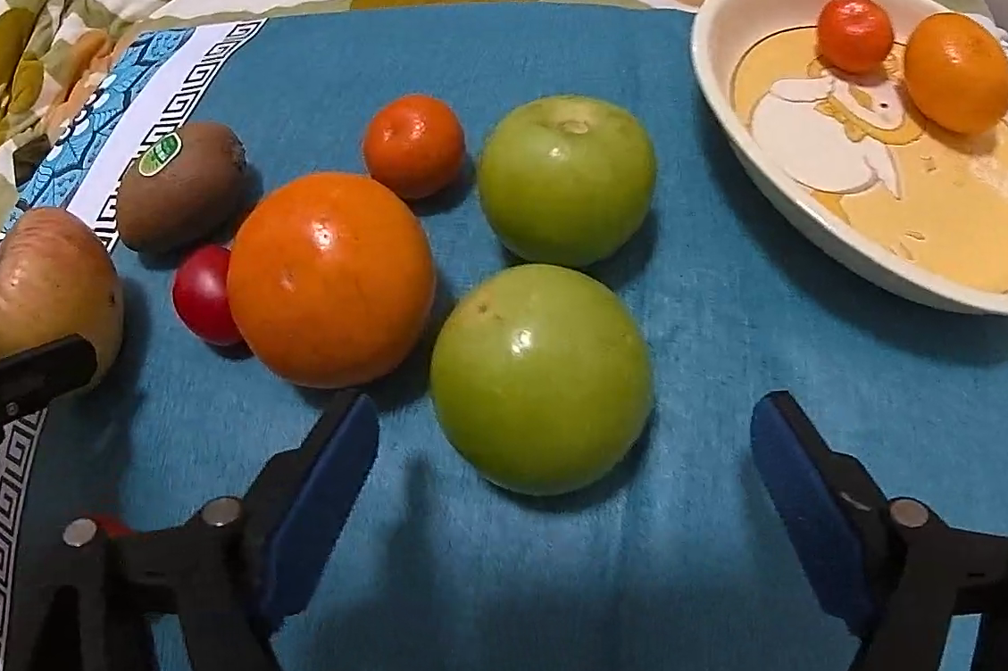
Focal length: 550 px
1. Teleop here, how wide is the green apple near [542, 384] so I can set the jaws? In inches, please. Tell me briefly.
Roughly 2.0 inches.
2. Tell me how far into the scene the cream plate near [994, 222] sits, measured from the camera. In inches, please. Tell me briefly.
The camera is 6.9 inches from the cream plate near [994, 222].
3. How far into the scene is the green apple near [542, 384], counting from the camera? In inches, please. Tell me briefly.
It's about 4.3 inches away.
